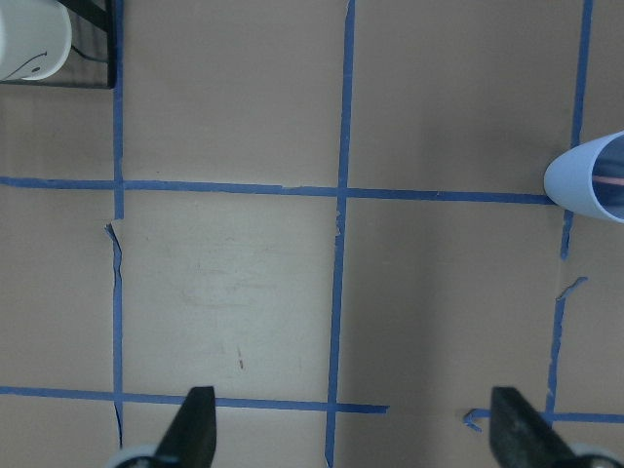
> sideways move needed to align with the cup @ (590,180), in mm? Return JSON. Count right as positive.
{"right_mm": 217}
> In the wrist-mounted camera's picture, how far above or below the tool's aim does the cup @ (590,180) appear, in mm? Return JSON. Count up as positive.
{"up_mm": 78}
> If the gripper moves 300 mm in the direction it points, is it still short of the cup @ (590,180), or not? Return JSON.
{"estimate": false}
